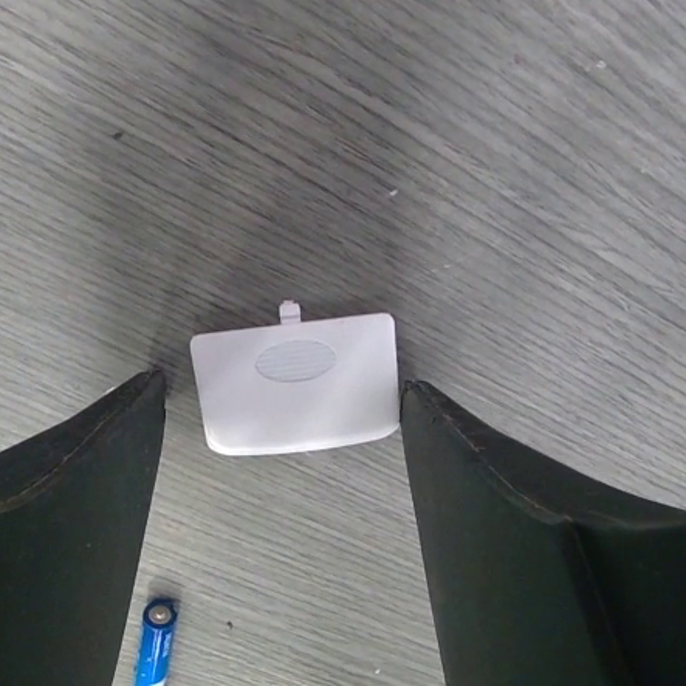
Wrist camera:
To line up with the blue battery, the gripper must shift left.
